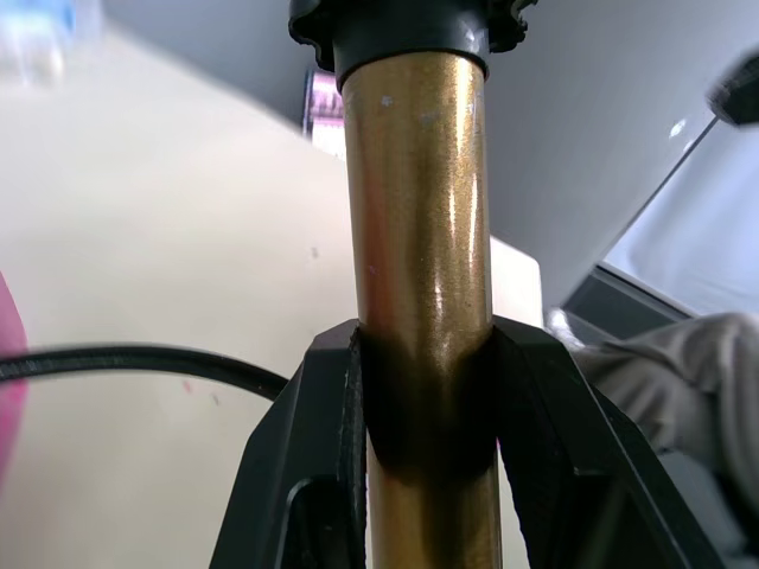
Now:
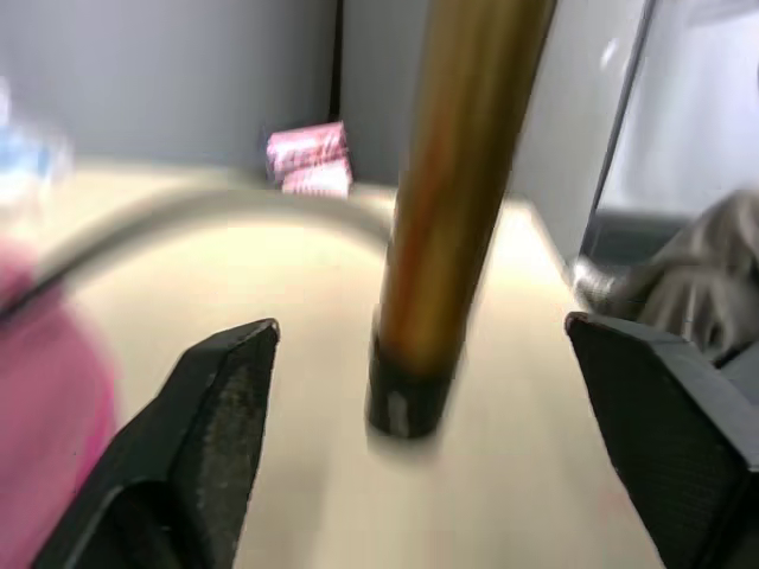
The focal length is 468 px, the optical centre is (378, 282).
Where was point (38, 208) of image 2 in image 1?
[52, 66]
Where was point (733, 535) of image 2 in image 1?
on the gripper
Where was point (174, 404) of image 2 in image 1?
on the gripper
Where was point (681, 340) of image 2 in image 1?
on the gripper
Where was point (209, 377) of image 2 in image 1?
on the gripper
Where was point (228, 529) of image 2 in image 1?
on the gripper
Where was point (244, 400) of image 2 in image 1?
on the gripper
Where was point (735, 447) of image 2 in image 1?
on the gripper
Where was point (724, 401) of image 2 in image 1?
on the gripper
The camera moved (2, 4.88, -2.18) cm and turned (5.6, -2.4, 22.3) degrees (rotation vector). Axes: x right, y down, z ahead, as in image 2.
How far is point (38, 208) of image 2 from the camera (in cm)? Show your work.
In image 1: (52, 66)
Lens distortion: small
Corrected for the turn = (52, 66) rotated by (-5.6, 2.4, -22.3) degrees = (42, 250)
Parallax in y = 250 − 208 = 42 px
Pixels from centre = 250 − 282 = -32 px
Depth = (focal length × move down − pixels from centre × move ahead) ÷ parallax = (468 × 4.88 − (-32) × (-2.18)) ÷ 42 = (2283.84 − 69.76) ÷ 42 = 2214.08 ÷ 42 = 52.7 cm
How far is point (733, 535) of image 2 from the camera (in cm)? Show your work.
In image 1: it moves with the camera, so can't triangulate
Depth ≈ 5.9 cm
